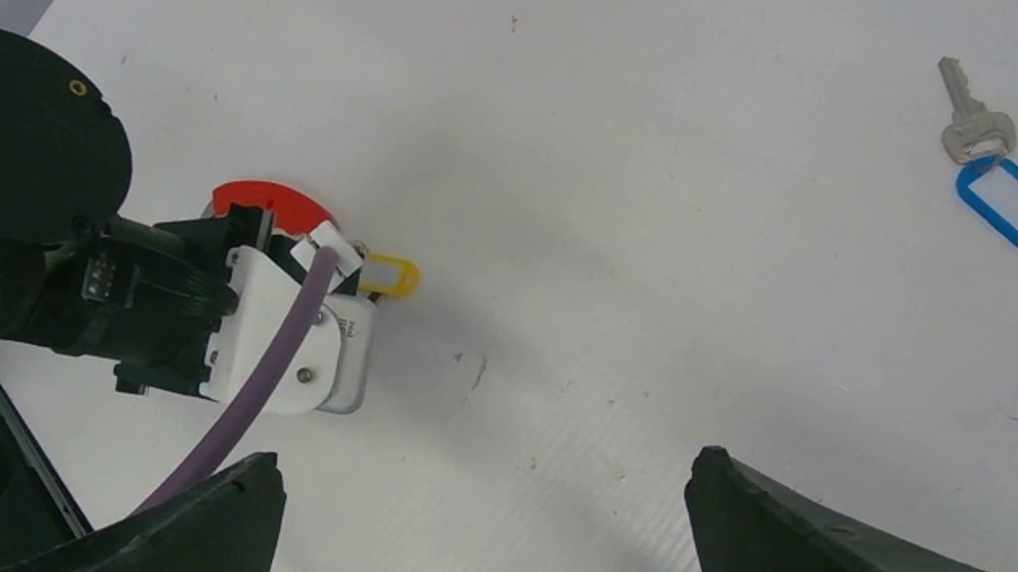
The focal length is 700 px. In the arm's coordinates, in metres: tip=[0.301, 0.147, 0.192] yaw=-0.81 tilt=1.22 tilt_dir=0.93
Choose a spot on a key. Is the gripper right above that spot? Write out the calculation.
Key: at (978, 135)
Going straight down, the gripper lands at: (657, 536)
Offset right in the image ≈ 0.146 m
Offset up in the image ≈ 0.159 m
Image right, in the arm's axes = (cos(yaw), sin(yaw)) = (cos(-0.81), sin(-0.81)) = (0.689, -0.724)
Image up, in the arm's axes = (-sin(yaw), cos(yaw)) = (0.724, 0.689)
Move = offset right · image right + offset up · image up = 0.146 · (0.689, -0.724) + 0.159 · (0.724, 0.689) = (0.216, 0.004) m
New position = tip + move = (0.301, 0.147) + (0.216, 0.004) = (0.517, 0.151) m
Length of the move = √(0.216² + 0.004²) = 0.216 m
Lined up (within 0.02 m)? 0.216 ≥ 0.02, so no
